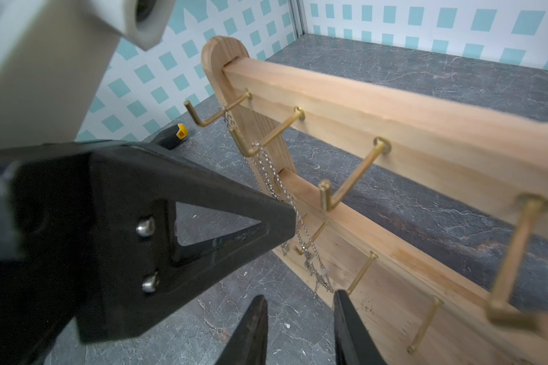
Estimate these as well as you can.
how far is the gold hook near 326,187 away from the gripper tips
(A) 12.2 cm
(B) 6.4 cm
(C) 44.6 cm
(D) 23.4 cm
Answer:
(B) 6.4 cm
